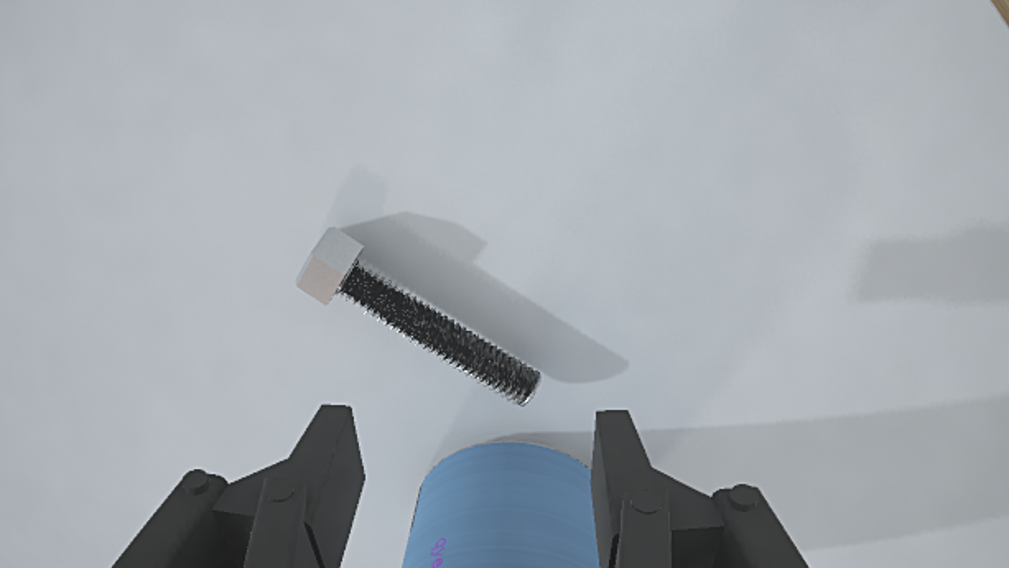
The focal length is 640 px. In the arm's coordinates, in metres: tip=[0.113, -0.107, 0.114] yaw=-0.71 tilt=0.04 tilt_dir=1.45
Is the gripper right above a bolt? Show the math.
Bolt: at (412, 318)
Going straight down, the gripper lands at: (497, 292)
Gap right in the picture ≈ -0.022 m
Gap up in the picture ≈ -0.002 m
Picture right, in the arm's axes = (cos(yaw), sin(yaw)) = (cos(-0.71), sin(-0.71)) = (0.758, -0.652)
Picture up, in the arm's axes = (-sin(yaw), cos(yaw)) = (0.652, 0.758)
Move = gap right × picture right + gap up × picture up = -0.022 × (0.758, -0.652) + (-0.002) × (0.652, 0.758) = (-0.018, 0.013) m
New position = tip + move = (0.113, -0.107) + (-0.018, 0.013) = (0.095, -0.094) m
Length of the move = √((-0.018)² + 0.013²) = 0.022 m
Lined up (within 0.02 m)? 0.022 ≥ 0.02, so no
